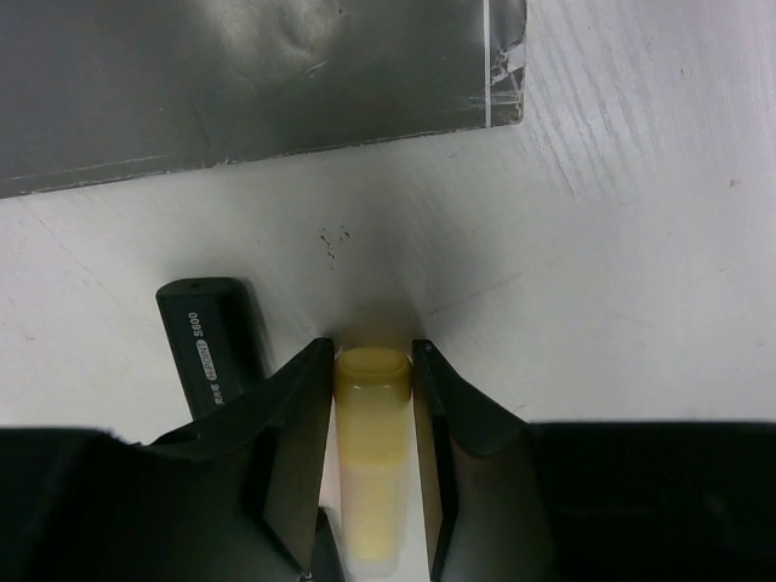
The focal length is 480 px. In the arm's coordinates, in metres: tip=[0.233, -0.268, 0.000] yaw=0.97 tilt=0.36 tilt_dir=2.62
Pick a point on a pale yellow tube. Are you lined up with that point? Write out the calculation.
Pale yellow tube: at (372, 418)
Spot straight below the gripper: (372, 349)
Gap right in the picture ≈ 0.001 m
Gap up in the picture ≈ -0.009 m
Picture right, in the arm's axes = (cos(yaw), sin(yaw)) = (cos(0.97), sin(0.97)) = (0.565, 0.825)
Picture up, in the arm's axes = (-sin(yaw), cos(yaw)) = (-0.825, 0.565)
Move = gap right × picture right + gap up × picture up = 0.001 × (0.565, 0.825) + (-0.009) × (-0.825, 0.565) = (0.008, -0.004) m
Target = tip + move = (0.233, -0.268) + (0.008, -0.004) = (0.241, -0.272) m
Distance to move = √(0.008² + (-0.004)²) = 0.009 m
Lined up (within 0.02 m)? 0.009 < 0.02, so yes
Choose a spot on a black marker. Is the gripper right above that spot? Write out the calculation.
Black marker: at (212, 340)
Spot straight below the gripper: (372, 349)
Gap right in the picture ≈ -0.045 m
Gap up in the picture ≈ 0.011 m
Picture right, in the arm's axes = (cos(yaw), sin(yaw)) = (cos(0.97), sin(0.97)) = (0.565, 0.825)
Picture up, in the arm's axes = (-sin(yaw), cos(yaw)) = (-0.825, 0.565)
Move = gap right × picture right + gap up × picture up = -0.045 × (0.565, 0.825) + 0.011 × (-0.825, 0.565) = (-0.034, -0.031) m
Target = tip + move = (0.233, -0.268) + (-0.034, -0.031) = (0.199, -0.299) m
Distance to move = √((-0.034)² + (-0.031)²) = 0.046 m
Lined up (within 0.02 m)? 0.046 ≥ 0.02, so no
